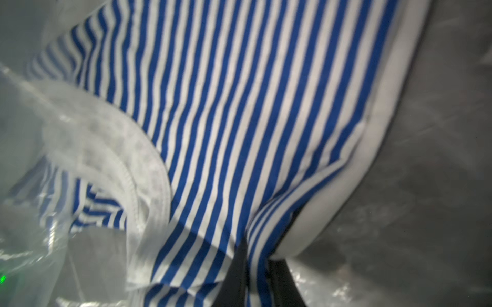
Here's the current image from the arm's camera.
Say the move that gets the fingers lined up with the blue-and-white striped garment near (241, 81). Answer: 0.6 cm to the left, 7.8 cm up.
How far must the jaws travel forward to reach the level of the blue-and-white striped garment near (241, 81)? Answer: 3.7 cm.
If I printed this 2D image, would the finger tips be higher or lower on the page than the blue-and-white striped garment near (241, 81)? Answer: Lower.
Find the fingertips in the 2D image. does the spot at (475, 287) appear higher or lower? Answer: Lower.
